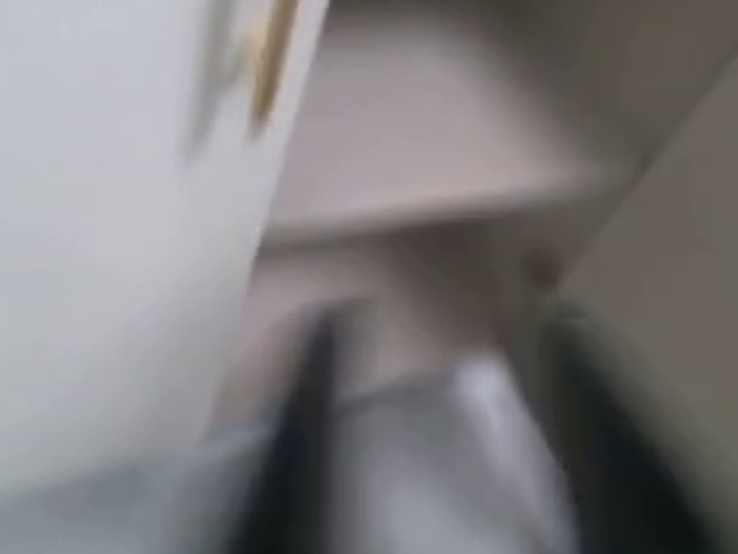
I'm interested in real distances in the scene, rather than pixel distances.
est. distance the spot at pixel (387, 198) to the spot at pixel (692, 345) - 30.9 centimeters
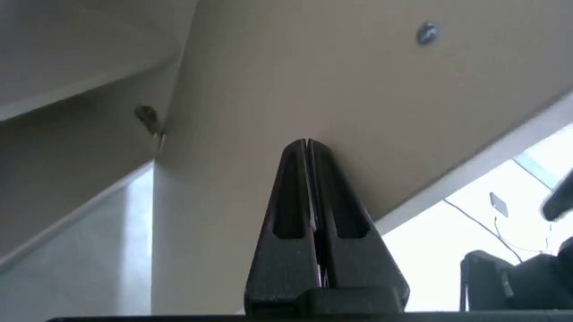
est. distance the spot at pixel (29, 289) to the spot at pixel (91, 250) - 10.2 centimeters
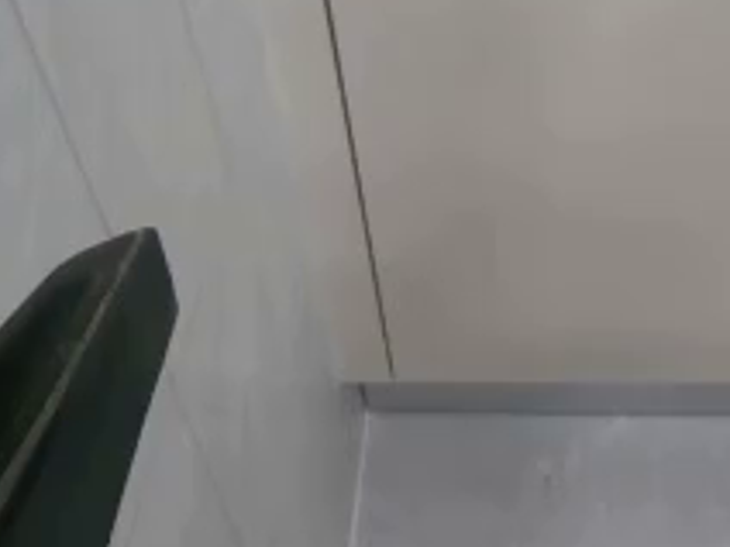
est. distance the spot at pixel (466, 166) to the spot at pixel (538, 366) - 17.2 centimeters
